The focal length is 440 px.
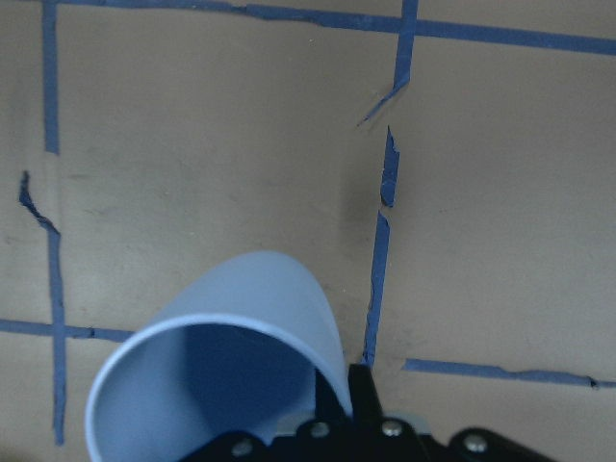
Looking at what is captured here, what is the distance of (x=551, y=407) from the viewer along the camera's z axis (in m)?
0.339

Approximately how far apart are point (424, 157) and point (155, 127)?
18.5 centimetres

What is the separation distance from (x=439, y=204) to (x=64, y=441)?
0.345 metres

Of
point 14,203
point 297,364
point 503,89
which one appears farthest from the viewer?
point 14,203

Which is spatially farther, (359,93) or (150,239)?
(150,239)

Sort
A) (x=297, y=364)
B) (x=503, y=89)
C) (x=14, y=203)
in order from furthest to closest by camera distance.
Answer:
(x=14, y=203) > (x=503, y=89) > (x=297, y=364)

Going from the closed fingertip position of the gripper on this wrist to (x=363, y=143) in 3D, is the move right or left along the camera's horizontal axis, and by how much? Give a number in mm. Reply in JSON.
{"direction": "right", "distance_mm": 23}

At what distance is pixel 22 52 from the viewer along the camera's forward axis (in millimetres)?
296

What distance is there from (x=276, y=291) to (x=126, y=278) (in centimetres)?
20.7

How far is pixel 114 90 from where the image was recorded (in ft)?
0.983

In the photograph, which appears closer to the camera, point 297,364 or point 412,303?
point 297,364

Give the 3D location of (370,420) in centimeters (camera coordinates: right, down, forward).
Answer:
(1.5, 5.2, 12.0)

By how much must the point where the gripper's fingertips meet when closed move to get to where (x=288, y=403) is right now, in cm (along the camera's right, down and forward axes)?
(-2.2, 1.5, 3.0)

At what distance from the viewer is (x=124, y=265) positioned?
0.324 meters

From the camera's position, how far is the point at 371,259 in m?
0.319

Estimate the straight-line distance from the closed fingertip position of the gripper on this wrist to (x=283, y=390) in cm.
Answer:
4.6

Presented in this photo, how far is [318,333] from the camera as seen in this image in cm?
14.4

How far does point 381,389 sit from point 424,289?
85mm

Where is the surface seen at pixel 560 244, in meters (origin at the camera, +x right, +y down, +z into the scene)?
(0.175, 0.012, 0.314)

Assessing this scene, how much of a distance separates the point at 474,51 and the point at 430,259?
142 millimetres

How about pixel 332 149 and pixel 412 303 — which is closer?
pixel 332 149

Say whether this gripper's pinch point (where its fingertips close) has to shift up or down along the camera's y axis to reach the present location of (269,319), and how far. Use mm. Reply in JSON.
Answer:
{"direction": "up", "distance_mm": 34}

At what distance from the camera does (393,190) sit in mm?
309

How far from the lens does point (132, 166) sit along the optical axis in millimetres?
309

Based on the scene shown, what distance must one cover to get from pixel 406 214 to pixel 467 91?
9.0 cm

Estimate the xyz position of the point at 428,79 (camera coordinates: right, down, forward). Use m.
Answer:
(0.076, -0.098, 0.294)

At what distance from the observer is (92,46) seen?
29.4 cm
